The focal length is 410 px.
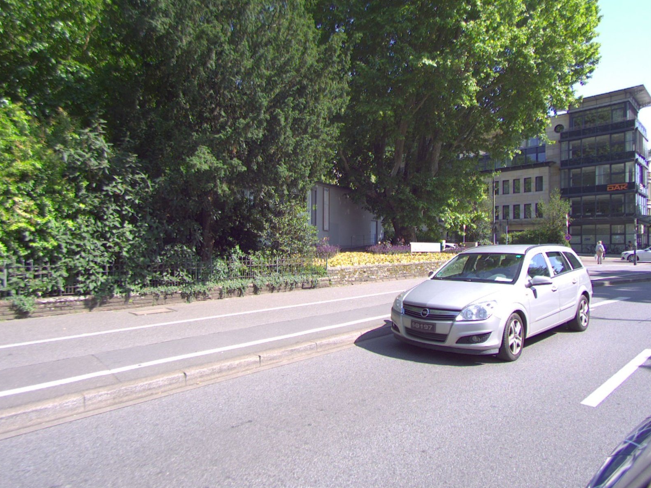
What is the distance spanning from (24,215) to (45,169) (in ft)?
3.03

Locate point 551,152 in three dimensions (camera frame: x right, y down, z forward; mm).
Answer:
(28647, -11231, 52444)

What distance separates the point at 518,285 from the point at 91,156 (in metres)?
8.62

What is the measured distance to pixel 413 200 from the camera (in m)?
28.1

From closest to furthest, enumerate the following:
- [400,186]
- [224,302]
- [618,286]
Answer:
1. [224,302]
2. [618,286]
3. [400,186]

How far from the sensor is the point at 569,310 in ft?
21.5

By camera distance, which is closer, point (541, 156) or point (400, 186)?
point (400, 186)

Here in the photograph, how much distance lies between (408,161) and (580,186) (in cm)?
2674

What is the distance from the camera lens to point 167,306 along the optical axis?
28.4 ft

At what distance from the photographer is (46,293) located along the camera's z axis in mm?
7781

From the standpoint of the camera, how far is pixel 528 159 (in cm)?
5962

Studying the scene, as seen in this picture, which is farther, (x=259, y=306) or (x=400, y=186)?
(x=400, y=186)

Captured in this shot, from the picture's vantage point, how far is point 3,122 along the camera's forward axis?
768 cm

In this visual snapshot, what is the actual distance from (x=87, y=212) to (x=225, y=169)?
3020 mm

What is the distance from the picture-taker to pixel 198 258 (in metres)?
11.9

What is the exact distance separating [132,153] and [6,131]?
8.78 ft

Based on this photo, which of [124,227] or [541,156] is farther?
[541,156]

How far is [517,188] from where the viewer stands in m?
55.9

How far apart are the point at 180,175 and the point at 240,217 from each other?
3825 millimetres

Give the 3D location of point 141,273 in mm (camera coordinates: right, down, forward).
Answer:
(-4029, 627, 8729)

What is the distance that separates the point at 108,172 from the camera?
862 centimetres

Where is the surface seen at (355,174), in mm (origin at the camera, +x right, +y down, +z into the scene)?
(2140, -4801, 29398)

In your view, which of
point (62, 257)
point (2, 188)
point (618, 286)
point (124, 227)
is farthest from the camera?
point (618, 286)
